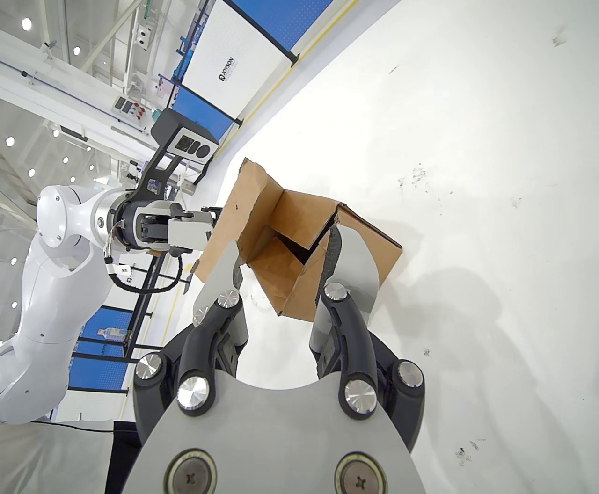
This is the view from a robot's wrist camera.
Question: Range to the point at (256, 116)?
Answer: Roughly 109.2 inches from the viewpoint.

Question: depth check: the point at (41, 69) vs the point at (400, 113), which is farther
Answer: The point at (41, 69) sits farther back.

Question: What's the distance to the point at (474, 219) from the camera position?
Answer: The camera is 5.5 inches from the point at (474, 219).

